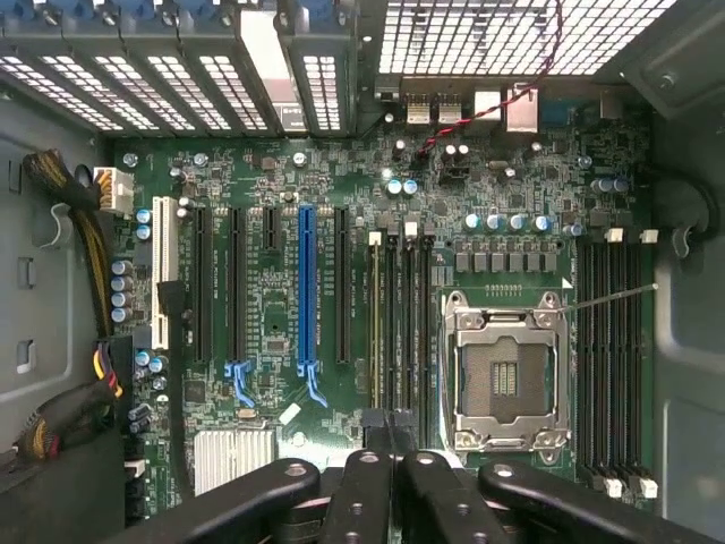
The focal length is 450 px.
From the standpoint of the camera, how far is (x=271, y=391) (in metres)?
0.26

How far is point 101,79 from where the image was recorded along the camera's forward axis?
7.35 inches

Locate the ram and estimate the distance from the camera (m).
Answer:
(376, 329), 0.259 m

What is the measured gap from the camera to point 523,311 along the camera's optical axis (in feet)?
0.85

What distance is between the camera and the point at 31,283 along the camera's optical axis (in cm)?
20.4

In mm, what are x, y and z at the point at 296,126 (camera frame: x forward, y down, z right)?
(247, -84, -36)

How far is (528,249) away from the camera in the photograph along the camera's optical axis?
0.26 m

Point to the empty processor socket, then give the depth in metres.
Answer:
(504, 380), 0.260 metres

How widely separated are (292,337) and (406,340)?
66mm

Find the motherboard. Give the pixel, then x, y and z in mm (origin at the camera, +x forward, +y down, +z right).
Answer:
(341,170), at (264, -63, -12)

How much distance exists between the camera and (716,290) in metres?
0.23

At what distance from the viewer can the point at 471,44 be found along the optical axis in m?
0.20

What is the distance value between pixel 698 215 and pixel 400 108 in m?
0.17

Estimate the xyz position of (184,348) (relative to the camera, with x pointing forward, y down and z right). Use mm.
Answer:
(261, 42, -104)

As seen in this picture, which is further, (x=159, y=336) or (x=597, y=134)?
(x=597, y=134)

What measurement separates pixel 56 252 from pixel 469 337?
22.4 centimetres

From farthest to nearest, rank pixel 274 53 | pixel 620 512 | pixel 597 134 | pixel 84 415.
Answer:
pixel 597 134
pixel 84 415
pixel 274 53
pixel 620 512

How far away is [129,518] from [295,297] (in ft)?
0.52

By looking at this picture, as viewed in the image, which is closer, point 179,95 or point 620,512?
point 620,512

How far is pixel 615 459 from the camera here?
259mm
